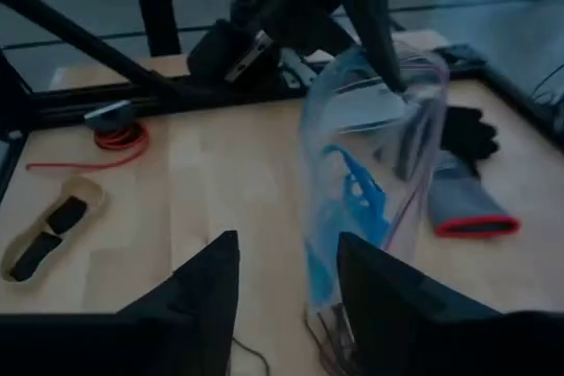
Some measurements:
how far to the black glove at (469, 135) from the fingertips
17.1 in
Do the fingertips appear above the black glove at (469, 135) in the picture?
no
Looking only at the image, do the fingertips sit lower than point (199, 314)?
no
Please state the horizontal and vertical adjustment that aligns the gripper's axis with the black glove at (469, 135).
right 10.6 in, then down 1.2 in
